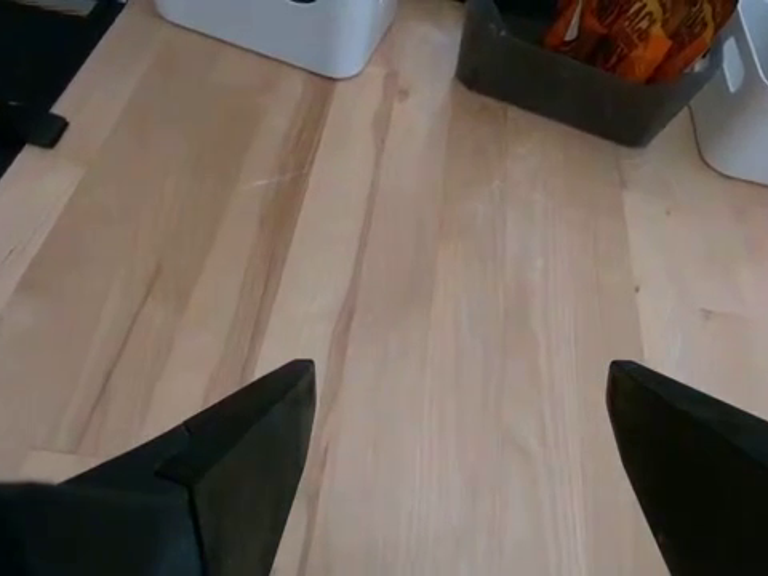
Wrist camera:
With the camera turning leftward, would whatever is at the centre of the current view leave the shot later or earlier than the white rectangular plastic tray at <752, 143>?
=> Later
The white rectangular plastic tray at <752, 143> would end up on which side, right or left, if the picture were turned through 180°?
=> Left
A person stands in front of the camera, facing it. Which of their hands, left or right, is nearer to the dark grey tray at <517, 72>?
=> Left
